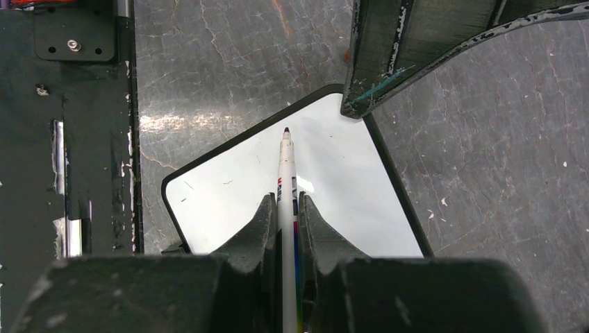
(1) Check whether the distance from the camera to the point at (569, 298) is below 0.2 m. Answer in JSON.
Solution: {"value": false}
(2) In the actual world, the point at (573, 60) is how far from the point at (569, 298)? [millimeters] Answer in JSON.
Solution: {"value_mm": 335}
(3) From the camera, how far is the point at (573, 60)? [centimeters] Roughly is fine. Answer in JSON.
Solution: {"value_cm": 43}
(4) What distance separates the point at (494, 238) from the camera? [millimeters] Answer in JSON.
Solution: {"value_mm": 386}
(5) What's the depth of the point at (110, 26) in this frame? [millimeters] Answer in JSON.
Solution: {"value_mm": 300}
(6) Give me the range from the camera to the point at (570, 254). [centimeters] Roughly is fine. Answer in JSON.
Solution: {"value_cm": 41}
